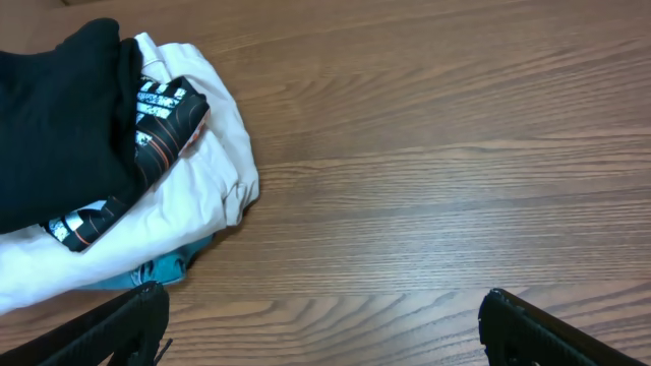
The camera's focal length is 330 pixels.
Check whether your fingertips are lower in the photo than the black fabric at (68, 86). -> Yes.
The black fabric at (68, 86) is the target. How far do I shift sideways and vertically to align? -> The offset is 23.6 centimetres to the left and 2.0 centimetres up.
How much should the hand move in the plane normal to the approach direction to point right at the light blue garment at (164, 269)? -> The alignment correction needed for the light blue garment at (164, 269) in the tool frame is 16.1 centimetres to the left and 14.9 centimetres down.
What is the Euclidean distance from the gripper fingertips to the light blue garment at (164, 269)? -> Something like 28.6 centimetres.
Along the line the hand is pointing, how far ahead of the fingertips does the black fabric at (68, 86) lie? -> The black fabric at (68, 86) is 23.6 centimetres ahead.
